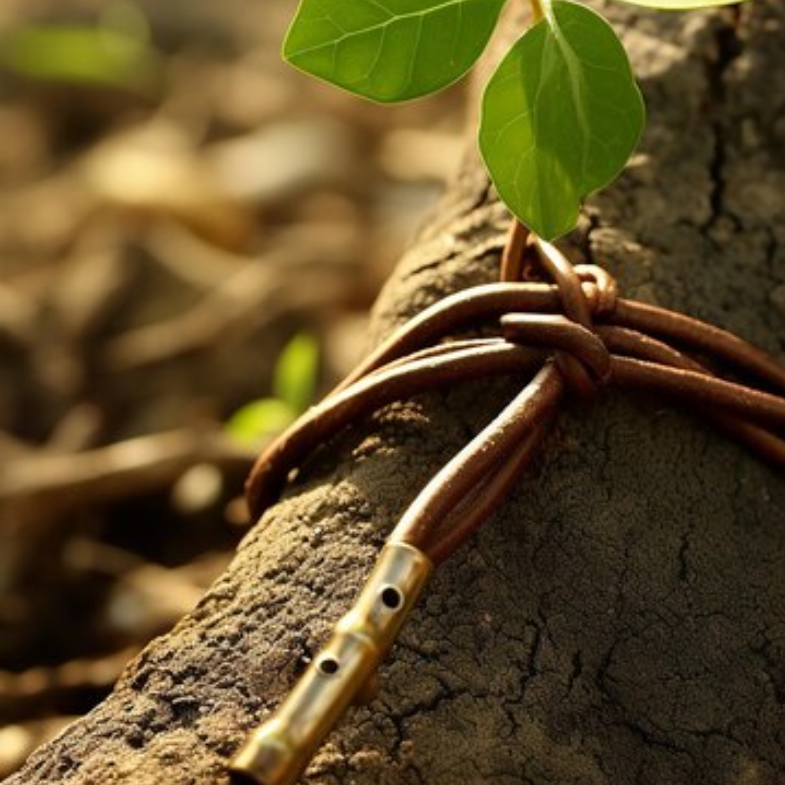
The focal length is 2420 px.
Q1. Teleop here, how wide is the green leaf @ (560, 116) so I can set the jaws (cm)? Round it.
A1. 2 cm, roughly.

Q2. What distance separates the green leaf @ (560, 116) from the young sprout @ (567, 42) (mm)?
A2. ~9 mm

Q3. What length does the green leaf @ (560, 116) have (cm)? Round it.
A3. I'd guess 3 cm.

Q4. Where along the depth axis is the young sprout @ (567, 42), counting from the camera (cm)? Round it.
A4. The camera is 29 cm from the young sprout @ (567, 42).

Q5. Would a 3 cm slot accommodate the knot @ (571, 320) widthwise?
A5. Yes

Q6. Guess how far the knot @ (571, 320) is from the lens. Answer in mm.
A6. Roughly 299 mm from the viewpoint.

